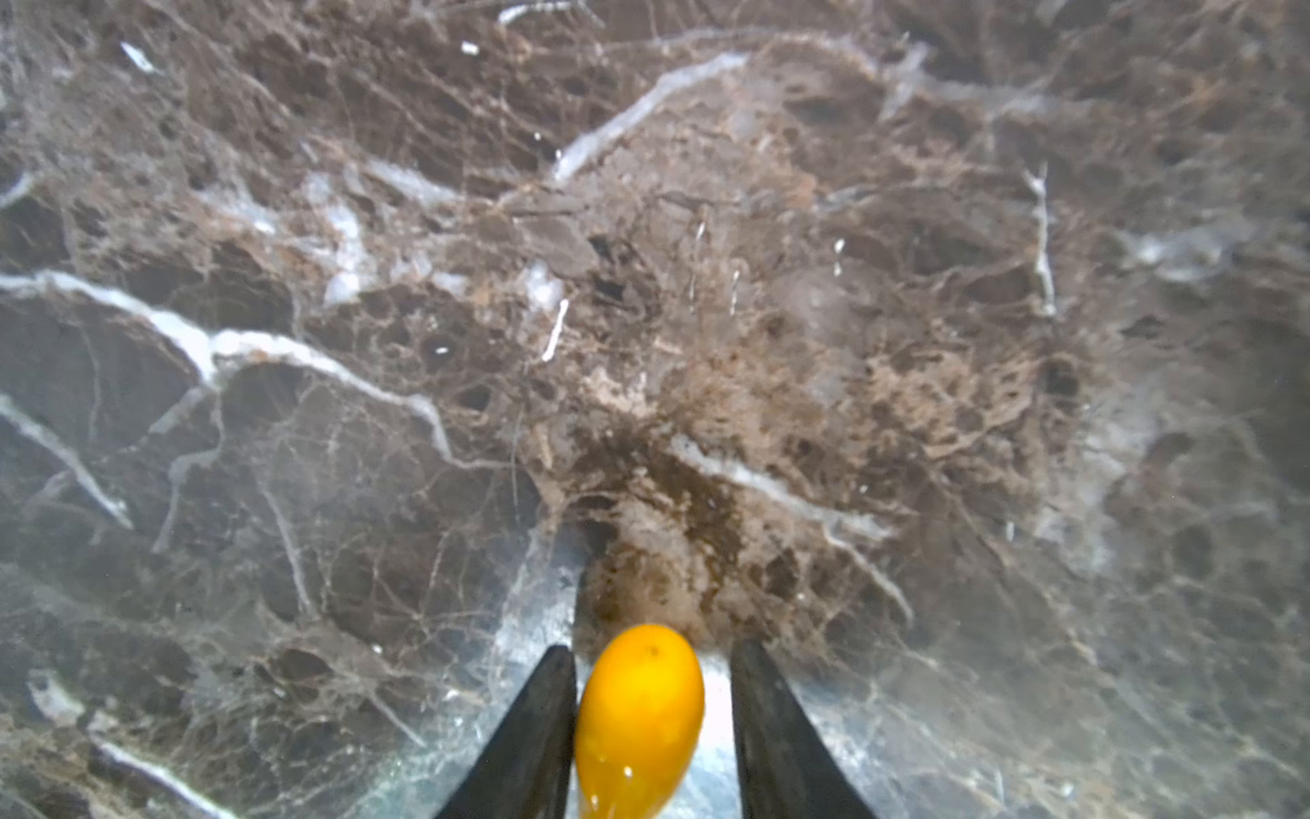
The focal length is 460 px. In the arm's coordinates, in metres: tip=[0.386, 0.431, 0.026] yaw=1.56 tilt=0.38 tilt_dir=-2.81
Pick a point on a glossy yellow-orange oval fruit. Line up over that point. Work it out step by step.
Glossy yellow-orange oval fruit: pixel (643, 695)
Spot straight below the gripper: (650, 668)
Offset right in the picture ≈ 0.001 m
Offset up in the picture ≈ 0.004 m
Picture right, in the arm's axes = (cos(yaw), sin(yaw)) = (cos(1.56), sin(1.56)) = (0.011, 1.000)
Picture up, in the arm's axes = (-sin(yaw), cos(yaw)) = (-1.000, 0.011)
Move = offset right × picture right + offset up × picture up = 0.001 × (0.011, 1.000) + 0.004 × (-1.000, 0.011) = (-0.004, 0.001) m
Target = tip + move = (0.386, 0.431) + (-0.004, 0.001) = (0.382, 0.432) m
Distance to move = √((-0.004)² + 0.001²) = 0.004 m
Already lined up (within 0.02 m)? 0.004 < 0.02, so yes
